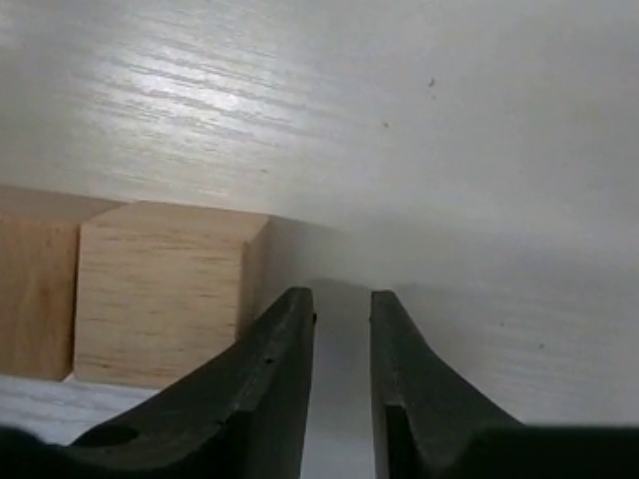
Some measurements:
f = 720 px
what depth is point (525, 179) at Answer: 14.8 cm
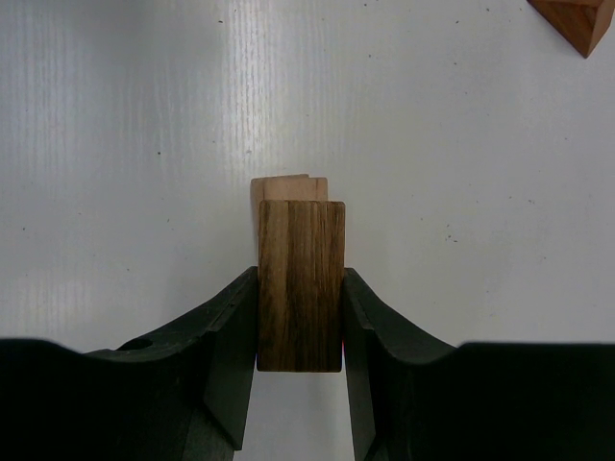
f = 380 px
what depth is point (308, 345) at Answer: 12.9 cm
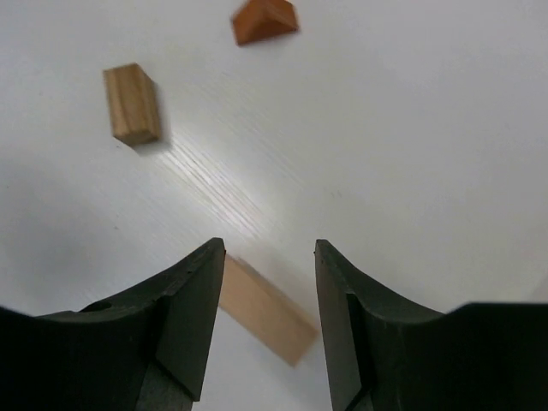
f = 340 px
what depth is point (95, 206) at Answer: 29.1 cm
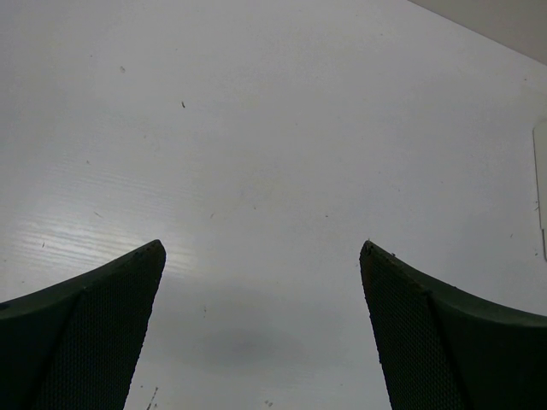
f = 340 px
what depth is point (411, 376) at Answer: 9.4 cm
